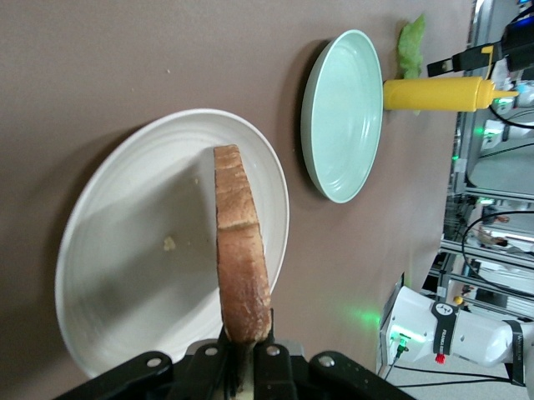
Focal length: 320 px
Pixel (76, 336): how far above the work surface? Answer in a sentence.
It's 20 millimetres up.

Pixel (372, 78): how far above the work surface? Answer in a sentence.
Its height is 22 millimetres.

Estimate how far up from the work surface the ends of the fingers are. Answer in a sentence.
The drop is 97 millimetres.

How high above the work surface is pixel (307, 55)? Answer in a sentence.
Its height is 0 millimetres.

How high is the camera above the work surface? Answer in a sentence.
The camera is at 189 millimetres.

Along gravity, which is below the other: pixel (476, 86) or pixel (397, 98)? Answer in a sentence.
It's pixel (397, 98).

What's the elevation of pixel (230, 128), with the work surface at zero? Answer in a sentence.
Its height is 19 millimetres.

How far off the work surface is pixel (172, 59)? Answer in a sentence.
Its height is 0 millimetres.

